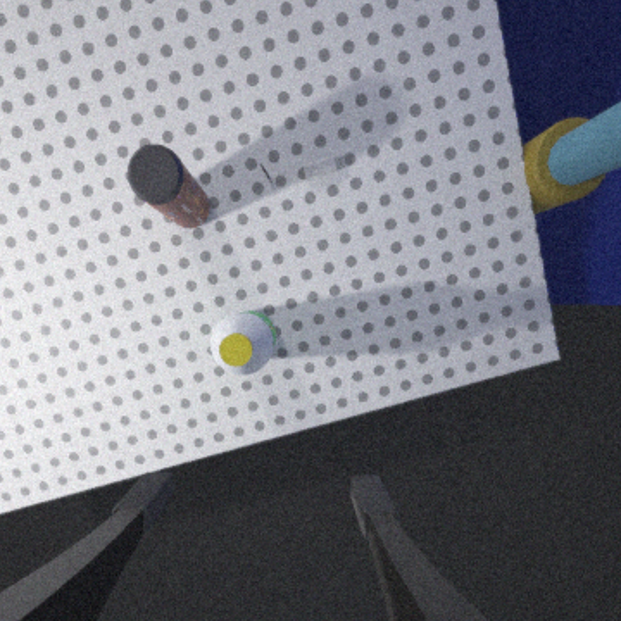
Judge whether the bottle at (240,345) lies more than 80 cm away from the camera.
1: Yes
2: No

2

Report the depth value at the plug at (323,166).
1: 52.0 cm
2: 103.1 cm

1

please estimate depth for the can at (168,185)
1: 38.5 cm
2: 76.3 cm

1

Give the depth of the surface at (589,288) relative to the camera.
1: 60.9 cm
2: 89.0 cm

2

which is deeper the surface at (604,88) or the surface at (483,12)
1: the surface at (604,88)
2: the surface at (483,12)

1

Depth to the surface at (175,259), please.
1: 26.3 cm
2: 51.7 cm

2

